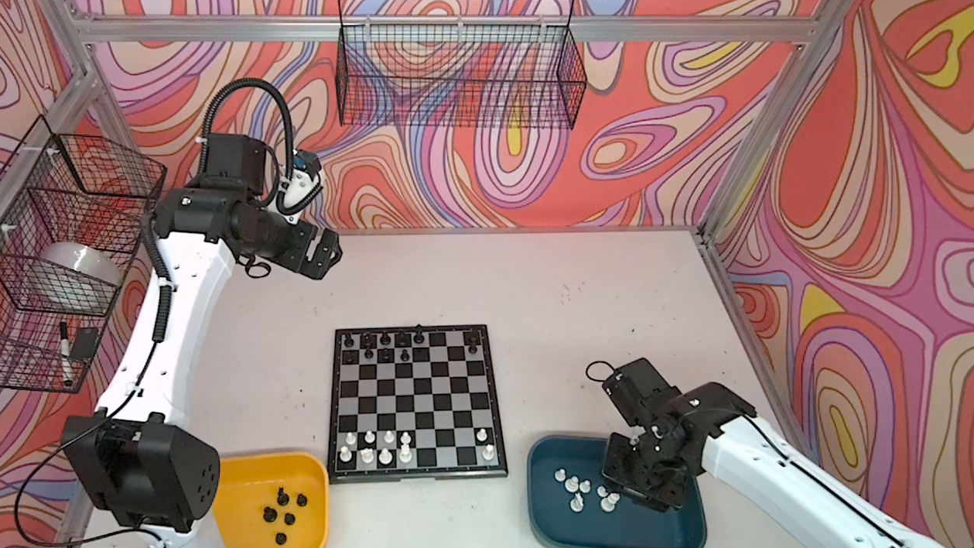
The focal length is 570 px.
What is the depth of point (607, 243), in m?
1.274
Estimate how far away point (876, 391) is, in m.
0.831
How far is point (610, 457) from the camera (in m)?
0.736
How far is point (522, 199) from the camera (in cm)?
122.7
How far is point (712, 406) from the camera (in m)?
0.582
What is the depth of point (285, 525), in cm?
83.9
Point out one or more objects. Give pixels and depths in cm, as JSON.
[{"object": "black white chess board", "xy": [408, 402], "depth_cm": 95.6}, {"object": "teal plastic tray", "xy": [571, 514], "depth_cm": 85.7}, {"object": "yellow plastic tray", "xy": [274, 509], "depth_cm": 85.0}]
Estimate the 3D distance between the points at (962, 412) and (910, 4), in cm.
54.6
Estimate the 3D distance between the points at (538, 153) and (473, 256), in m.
0.268
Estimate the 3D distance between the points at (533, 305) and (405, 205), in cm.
34.9
